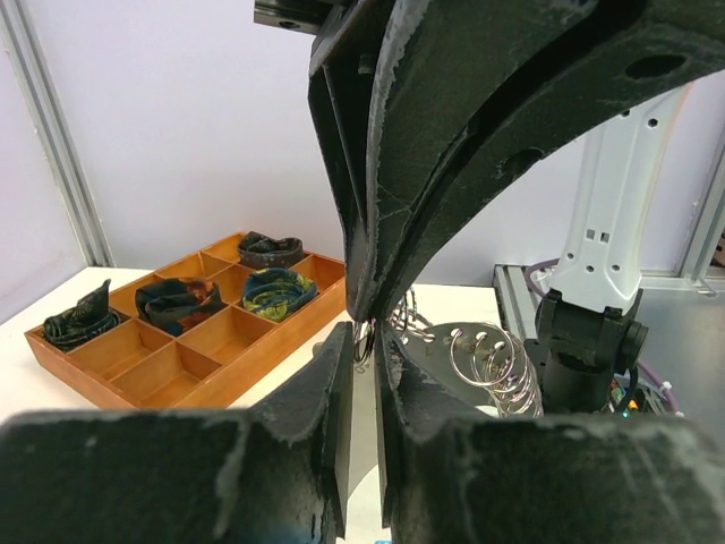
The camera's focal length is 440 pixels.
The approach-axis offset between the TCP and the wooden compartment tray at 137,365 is 14.3cm.
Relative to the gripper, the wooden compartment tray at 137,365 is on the left.
